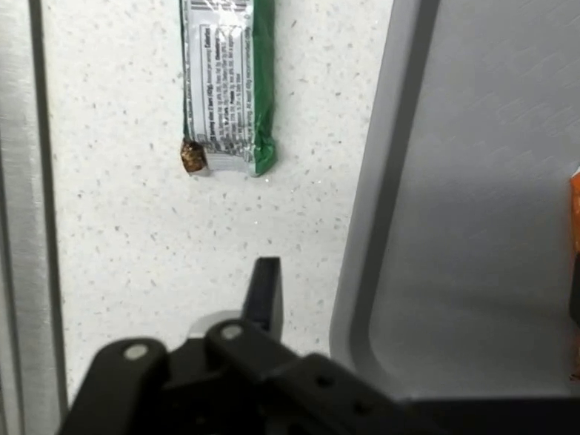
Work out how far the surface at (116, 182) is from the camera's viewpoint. About 12.1 in.
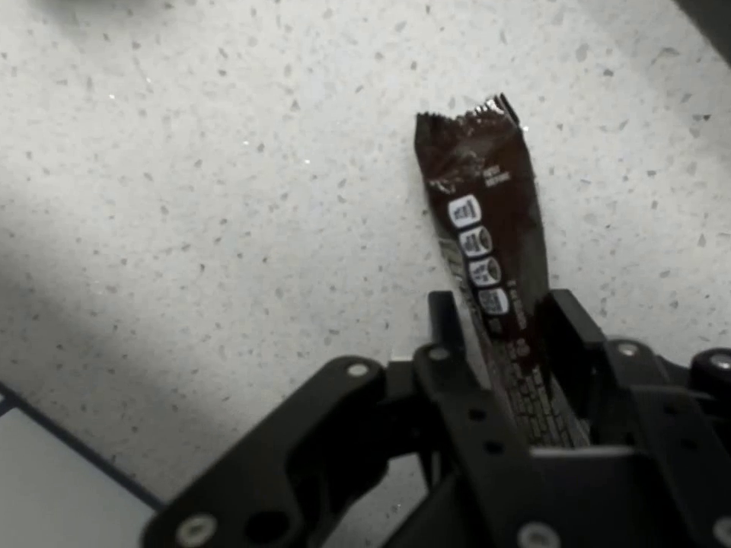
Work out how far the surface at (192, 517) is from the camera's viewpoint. About 3.2 in.
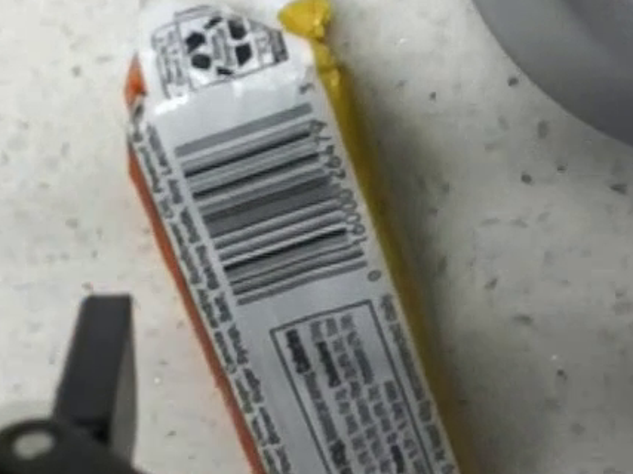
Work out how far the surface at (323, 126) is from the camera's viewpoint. About 7.1 in.
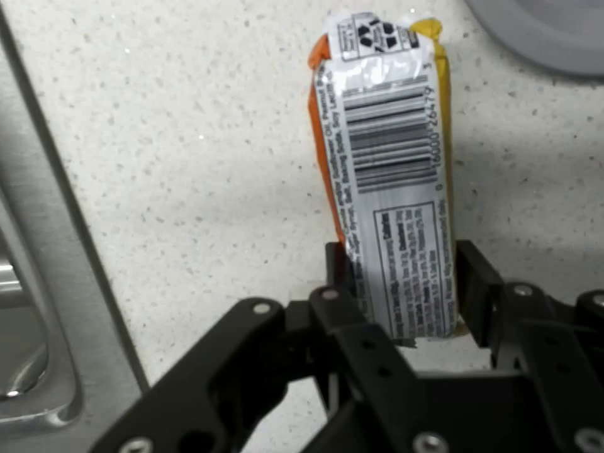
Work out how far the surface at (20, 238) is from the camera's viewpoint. About 8.9 in.
